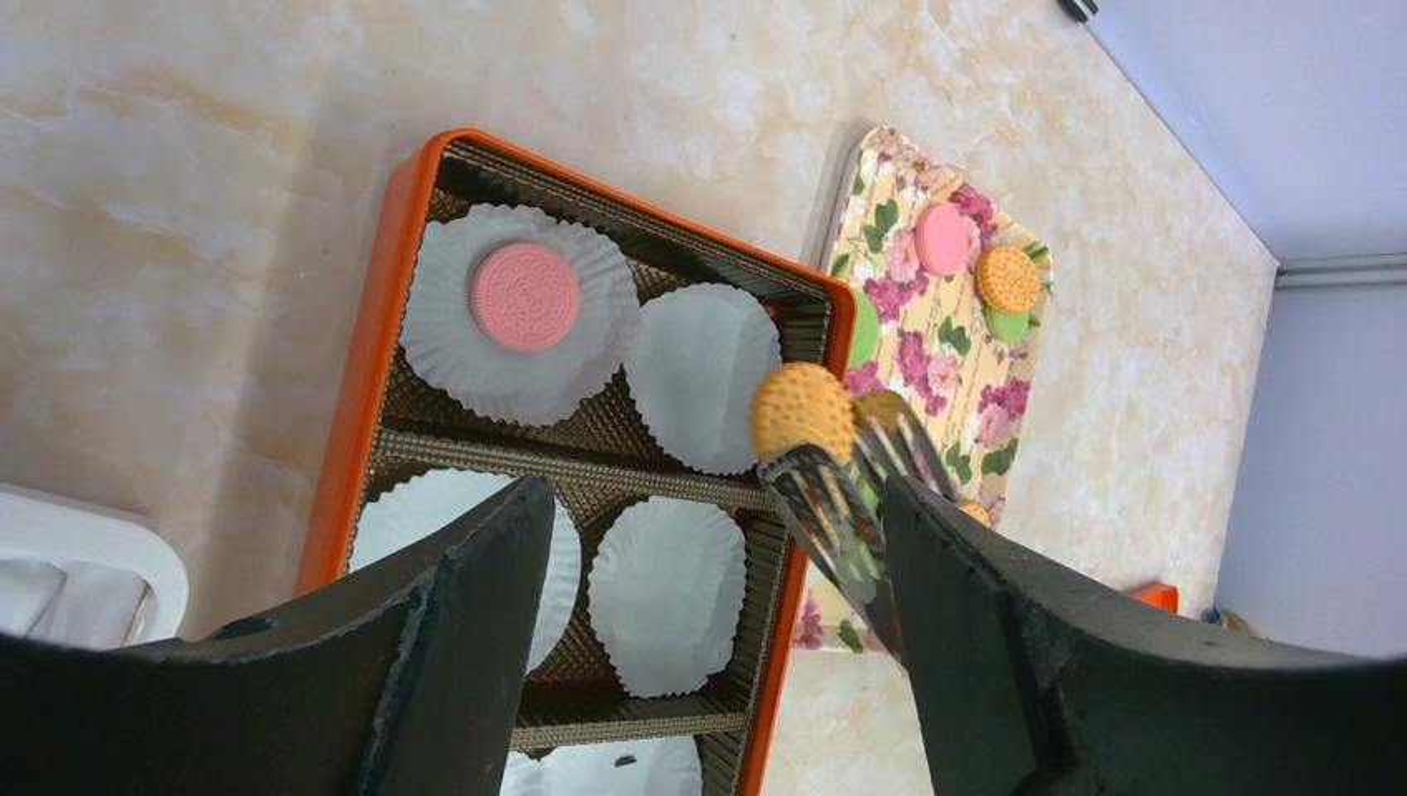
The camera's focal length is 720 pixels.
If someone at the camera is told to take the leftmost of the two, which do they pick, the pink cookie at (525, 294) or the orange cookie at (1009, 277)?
the pink cookie

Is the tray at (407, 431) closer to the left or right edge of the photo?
left

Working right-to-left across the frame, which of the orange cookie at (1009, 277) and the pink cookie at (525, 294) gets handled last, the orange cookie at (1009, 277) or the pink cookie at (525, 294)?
the pink cookie

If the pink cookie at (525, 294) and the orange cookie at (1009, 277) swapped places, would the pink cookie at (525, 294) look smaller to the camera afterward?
yes

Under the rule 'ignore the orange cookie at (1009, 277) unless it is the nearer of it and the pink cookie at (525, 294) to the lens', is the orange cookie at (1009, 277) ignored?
yes

